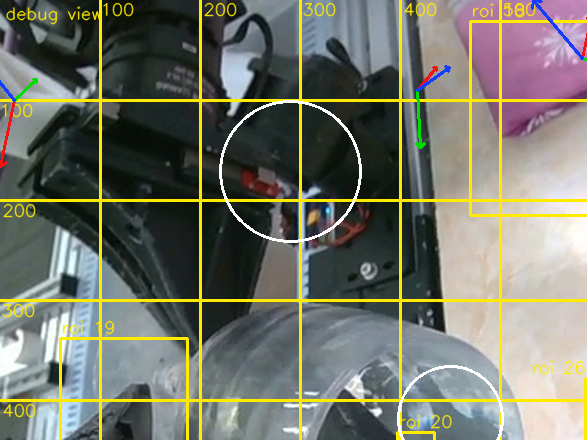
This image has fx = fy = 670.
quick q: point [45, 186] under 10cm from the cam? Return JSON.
{"estimate": false}

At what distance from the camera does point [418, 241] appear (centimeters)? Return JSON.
{"estimate_cm": 52.3}

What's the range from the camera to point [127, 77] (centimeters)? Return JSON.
{"estimate_cm": 29.3}

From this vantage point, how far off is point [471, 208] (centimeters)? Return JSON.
{"estimate_cm": 50.6}

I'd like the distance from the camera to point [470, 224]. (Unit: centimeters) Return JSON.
{"estimate_cm": 50.2}

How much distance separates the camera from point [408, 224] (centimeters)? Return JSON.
{"estimate_cm": 53.0}

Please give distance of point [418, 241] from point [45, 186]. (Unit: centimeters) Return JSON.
{"estimate_cm": 31.7}

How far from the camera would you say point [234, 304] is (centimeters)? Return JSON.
{"estimate_cm": 29.9}

